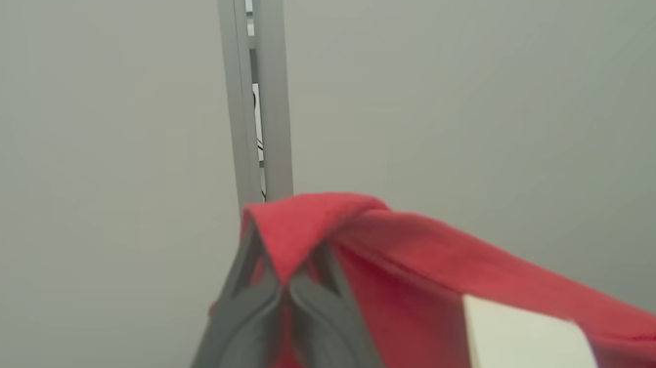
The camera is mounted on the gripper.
Give me the range from the camera to the point at [2, 240]. [millimetres] Digits only.
=> 524
Depth to the point at [293, 106], please. [millimetres] Digits only.
=> 617
Is the point at [330, 157] further away from the camera than the point at [141, 122]? (Y/N)
=> Y
Can you tell how far the point at [571, 56] is from the camera? [millimetres] Digits only.
=> 734
From where this photo was taken, how far away is the point at [399, 15]? [millimetres] Digits only.
=> 630
What's the z-distance of the point at [465, 95] from the camera? [millimetres] Digits only.
=> 694
Between the point at [141, 122] and the point at [2, 240], how far is it? [millimetres] Digits only.
=> 212
